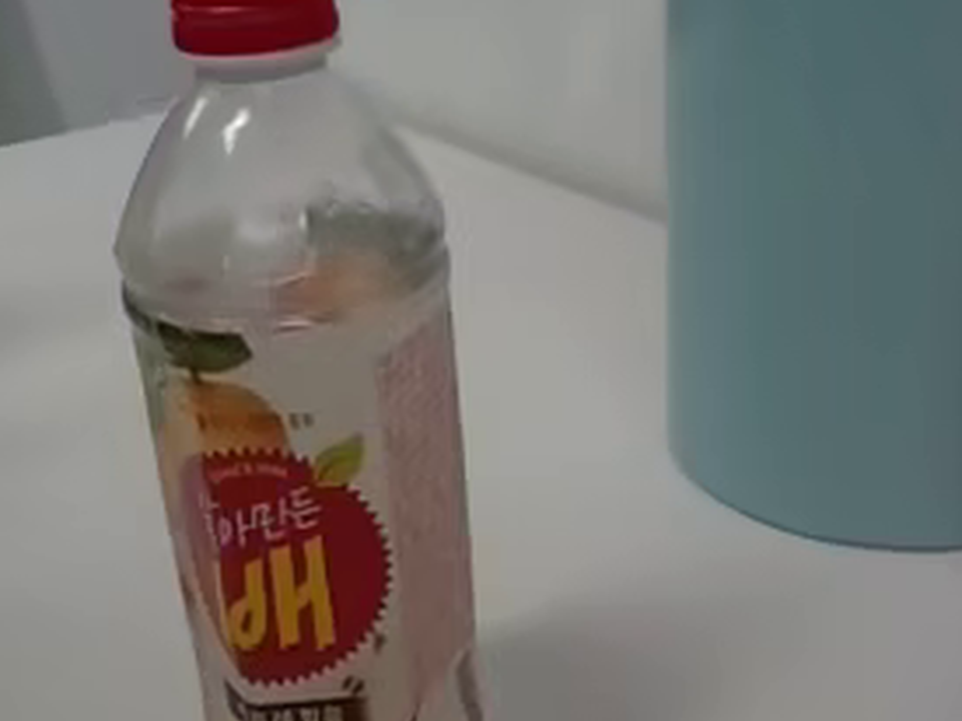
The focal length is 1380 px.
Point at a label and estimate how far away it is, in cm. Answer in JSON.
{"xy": [323, 551], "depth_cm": 28.3}
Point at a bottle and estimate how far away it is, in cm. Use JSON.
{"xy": [288, 295], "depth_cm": 25.8}
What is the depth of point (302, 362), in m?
0.263
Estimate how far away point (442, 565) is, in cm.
30.4
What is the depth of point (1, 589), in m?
0.438
